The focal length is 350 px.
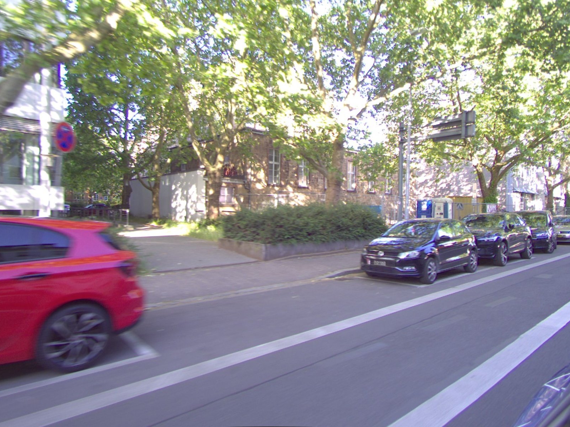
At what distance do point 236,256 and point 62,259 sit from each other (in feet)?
23.1

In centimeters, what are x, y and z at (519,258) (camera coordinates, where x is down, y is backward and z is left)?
(149, -1243, -801)

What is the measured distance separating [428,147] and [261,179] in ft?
42.2

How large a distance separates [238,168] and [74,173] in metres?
21.9

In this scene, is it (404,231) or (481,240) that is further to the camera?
(481,240)

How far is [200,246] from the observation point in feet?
38.3

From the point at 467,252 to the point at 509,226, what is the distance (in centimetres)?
358

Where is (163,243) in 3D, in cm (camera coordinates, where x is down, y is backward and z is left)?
(103, -1241, 431)

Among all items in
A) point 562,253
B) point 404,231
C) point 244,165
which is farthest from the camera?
point 244,165

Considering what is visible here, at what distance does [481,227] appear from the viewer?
11369 mm

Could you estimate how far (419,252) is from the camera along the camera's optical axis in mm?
7940

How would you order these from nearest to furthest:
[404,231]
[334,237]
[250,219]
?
[404,231]
[250,219]
[334,237]

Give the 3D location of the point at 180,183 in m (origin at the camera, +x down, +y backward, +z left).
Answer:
(-2.24, -27.29, 8.15)

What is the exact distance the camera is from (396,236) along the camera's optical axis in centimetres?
863

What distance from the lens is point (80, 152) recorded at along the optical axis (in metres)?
31.3

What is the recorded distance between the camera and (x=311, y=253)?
1125 centimetres

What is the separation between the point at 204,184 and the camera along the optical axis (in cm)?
2555

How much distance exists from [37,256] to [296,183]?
29.3 m

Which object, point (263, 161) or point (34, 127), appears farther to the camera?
point (263, 161)

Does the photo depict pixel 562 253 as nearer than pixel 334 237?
No

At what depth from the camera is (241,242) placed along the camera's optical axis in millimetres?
11002

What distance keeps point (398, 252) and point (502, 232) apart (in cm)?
507

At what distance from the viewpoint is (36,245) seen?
332 cm
